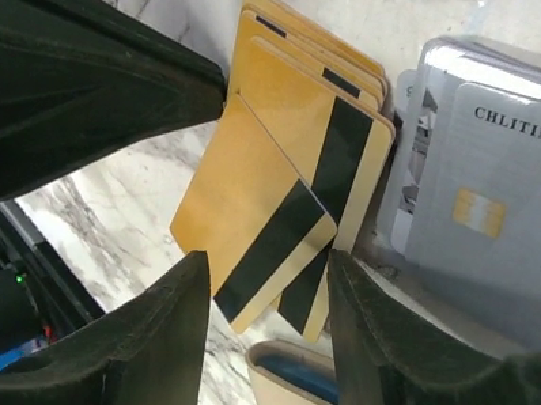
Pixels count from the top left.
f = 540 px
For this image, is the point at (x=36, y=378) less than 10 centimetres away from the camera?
yep
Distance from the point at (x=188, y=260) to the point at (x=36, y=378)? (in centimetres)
It's about 6.8 centimetres.
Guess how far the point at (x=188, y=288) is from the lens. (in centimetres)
That's 11.4 centimetres.
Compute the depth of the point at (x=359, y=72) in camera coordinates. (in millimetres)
About 130 millimetres.
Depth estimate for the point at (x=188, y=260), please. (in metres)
The point at (x=188, y=260) sits about 0.132 metres away.
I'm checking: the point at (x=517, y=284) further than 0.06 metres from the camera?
yep
